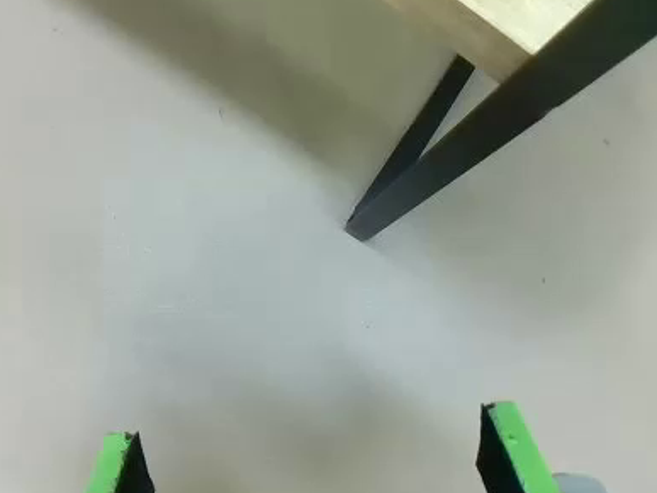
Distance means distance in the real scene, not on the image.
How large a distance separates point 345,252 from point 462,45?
0.148 m

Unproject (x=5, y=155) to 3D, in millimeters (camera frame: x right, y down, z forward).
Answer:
(-141, -40, 241)

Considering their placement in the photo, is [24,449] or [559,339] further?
[559,339]

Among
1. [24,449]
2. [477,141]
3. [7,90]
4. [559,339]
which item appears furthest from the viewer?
[559,339]

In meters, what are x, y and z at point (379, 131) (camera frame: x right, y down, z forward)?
(0.023, -0.052, 0.274)

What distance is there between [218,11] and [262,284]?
12.9cm

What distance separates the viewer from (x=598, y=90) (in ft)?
0.993

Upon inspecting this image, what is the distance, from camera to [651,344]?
0.286 m

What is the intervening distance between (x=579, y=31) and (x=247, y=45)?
0.200 m

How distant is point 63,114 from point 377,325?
6.54 inches

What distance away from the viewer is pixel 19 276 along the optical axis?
235 millimetres

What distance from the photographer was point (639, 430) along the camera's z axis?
27.8 cm

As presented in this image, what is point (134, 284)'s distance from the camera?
24.4cm

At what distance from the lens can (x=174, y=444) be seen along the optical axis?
0.237m

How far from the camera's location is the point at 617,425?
0.276 m

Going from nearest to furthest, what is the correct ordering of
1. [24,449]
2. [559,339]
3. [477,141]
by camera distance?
1. [477,141]
2. [24,449]
3. [559,339]

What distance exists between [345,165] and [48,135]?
0.435 ft

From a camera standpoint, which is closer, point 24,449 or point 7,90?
point 24,449

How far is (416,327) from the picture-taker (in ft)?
0.865

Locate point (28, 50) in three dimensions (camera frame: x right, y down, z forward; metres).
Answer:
(-0.138, -0.091, 0.250)

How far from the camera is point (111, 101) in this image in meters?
0.254

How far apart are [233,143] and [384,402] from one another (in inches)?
5.08

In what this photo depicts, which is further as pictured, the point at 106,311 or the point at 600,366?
the point at 600,366
